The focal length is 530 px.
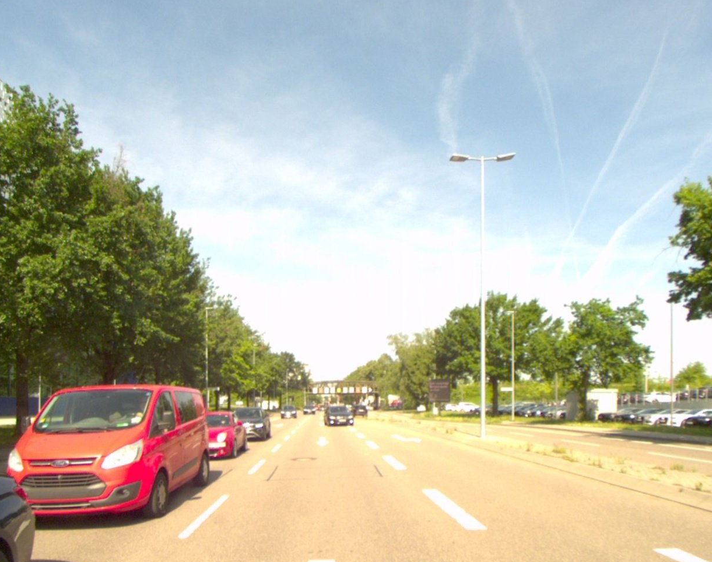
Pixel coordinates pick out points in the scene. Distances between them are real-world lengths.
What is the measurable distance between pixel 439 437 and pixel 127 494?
17693 millimetres

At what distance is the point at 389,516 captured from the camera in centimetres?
724

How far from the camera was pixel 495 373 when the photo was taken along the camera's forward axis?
192 ft

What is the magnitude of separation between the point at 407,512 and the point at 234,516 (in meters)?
2.62

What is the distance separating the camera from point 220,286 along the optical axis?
55539mm

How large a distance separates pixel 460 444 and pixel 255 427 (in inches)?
346

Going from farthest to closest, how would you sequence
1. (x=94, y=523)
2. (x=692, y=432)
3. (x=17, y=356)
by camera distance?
(x=692, y=432) → (x=17, y=356) → (x=94, y=523)

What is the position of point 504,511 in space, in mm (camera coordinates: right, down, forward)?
(2161, 3332, 7348)

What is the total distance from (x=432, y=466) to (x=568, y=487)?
3.80 meters

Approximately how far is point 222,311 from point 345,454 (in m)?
38.9

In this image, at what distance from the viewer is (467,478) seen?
34.9 feet

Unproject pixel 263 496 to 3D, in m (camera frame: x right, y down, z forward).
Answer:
(-1.70, 3.89, 9.04)

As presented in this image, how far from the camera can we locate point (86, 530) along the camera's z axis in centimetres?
656

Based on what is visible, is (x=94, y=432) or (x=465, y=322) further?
(x=465, y=322)

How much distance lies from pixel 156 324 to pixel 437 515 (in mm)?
27431

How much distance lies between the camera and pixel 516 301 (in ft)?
200

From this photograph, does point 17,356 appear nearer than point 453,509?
No

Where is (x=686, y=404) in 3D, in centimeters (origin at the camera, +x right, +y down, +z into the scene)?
(3378, 1283, 5531)

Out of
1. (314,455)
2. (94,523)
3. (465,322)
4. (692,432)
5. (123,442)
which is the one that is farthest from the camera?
(465,322)

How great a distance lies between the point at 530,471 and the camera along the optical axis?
1135cm

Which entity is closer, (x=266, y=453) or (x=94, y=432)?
(x=94, y=432)

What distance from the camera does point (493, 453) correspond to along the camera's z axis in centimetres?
1498

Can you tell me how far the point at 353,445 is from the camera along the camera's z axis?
2000cm
